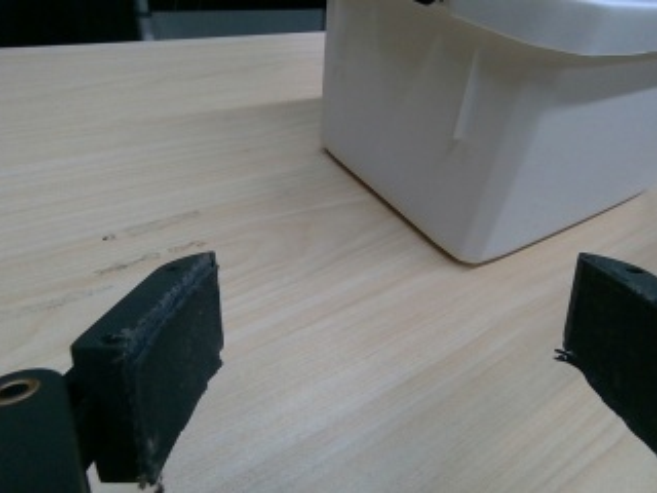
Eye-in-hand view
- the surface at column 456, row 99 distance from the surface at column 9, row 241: 0.24 metres
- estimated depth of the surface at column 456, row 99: 0.21 metres
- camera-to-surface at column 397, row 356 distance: 0.20 metres
